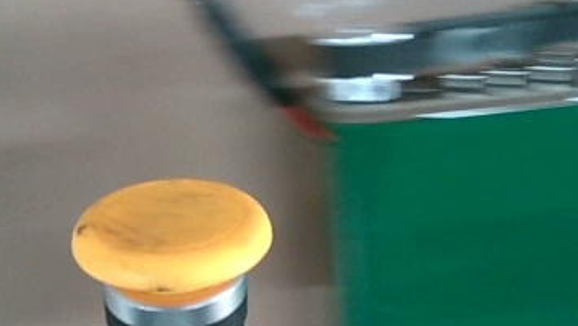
Would you mind estimating how wide the yellow-capped button at pixel <174, 239> is? Report lengths in centimetres. Tell me briefly.
4 cm or so.

